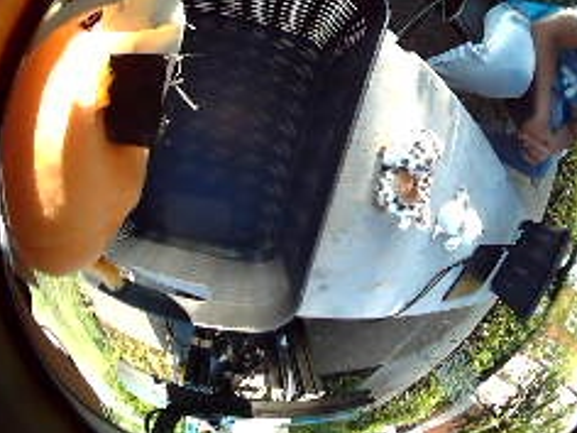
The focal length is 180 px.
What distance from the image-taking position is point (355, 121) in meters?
0.112

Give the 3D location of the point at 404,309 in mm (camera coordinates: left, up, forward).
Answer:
(-320, -289, 449)

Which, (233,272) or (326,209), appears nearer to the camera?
(326,209)

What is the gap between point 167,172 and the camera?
24.4 centimetres

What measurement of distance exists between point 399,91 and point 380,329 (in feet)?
5.741

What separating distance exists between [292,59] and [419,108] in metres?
0.241

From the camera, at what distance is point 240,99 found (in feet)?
0.709

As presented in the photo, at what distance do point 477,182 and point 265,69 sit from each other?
56.1 cm

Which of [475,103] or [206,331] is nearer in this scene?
[206,331]

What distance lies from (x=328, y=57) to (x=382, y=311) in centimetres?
59.6

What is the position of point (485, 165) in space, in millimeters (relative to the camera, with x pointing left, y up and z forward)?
(-523, 118, 300)

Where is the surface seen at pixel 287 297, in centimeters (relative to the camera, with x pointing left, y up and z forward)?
(0.4, -8.8, 19.9)

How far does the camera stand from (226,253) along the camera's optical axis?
289 mm

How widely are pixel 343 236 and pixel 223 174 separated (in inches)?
8.72

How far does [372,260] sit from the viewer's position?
0.359 meters

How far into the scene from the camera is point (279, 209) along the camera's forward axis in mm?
278

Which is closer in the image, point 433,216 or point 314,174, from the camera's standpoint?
point 314,174

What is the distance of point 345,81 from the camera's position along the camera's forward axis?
12.9 cm

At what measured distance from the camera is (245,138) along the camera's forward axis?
0.778ft

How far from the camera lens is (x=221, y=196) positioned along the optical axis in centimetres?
26.5

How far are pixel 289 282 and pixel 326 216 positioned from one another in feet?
0.325

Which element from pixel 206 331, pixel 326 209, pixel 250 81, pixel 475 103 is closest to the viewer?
pixel 326 209

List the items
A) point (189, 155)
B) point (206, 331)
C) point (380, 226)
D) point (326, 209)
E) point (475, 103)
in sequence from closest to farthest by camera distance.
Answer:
point (326, 209) → point (189, 155) → point (380, 226) → point (206, 331) → point (475, 103)
